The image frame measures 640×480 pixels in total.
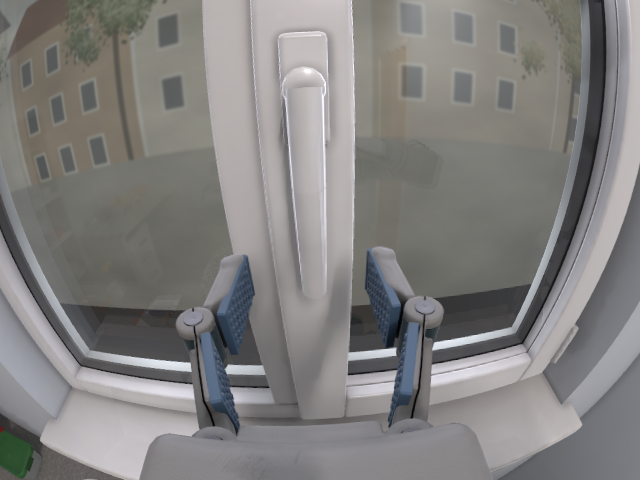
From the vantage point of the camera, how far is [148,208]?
1.959 m

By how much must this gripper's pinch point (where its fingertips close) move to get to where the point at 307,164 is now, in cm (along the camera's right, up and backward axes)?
(-0.1, 5.6, 0.4)

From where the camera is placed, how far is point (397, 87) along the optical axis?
5.360 ft

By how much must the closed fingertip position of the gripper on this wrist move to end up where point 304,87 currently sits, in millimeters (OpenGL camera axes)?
(-2, 91, 16)

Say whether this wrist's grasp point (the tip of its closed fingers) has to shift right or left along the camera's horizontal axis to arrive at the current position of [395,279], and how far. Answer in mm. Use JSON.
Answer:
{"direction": "right", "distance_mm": 36}

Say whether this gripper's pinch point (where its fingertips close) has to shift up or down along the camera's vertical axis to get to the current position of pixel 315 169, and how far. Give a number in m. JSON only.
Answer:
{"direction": "up", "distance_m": 0.055}

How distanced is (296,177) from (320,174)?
0.038 feet

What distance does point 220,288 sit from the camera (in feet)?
0.370

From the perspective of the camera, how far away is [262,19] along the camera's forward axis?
5.29 inches

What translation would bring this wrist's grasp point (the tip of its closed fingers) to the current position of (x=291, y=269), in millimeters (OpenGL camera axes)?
(-17, -1, -88)

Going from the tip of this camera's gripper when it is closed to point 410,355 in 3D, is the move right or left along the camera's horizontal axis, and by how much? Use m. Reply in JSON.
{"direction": "right", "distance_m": 0.033}

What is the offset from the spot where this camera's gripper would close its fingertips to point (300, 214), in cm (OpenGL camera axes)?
(-0.5, 3.4, -1.2)

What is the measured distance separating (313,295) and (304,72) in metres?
0.125

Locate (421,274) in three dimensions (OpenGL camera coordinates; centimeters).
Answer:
(87.6, -29.8, -238.2)

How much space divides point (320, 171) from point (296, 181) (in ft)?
0.041

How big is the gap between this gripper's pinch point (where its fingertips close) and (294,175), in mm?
53

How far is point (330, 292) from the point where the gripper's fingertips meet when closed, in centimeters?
10.5

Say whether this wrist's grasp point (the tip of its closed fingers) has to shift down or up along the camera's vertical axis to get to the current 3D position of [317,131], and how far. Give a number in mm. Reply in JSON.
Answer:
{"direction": "up", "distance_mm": 71}

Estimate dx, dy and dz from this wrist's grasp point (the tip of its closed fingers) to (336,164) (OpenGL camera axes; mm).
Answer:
(16, 70, -49)

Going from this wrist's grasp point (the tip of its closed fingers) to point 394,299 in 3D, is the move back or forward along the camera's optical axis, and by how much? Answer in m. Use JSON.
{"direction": "back", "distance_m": 0.030}
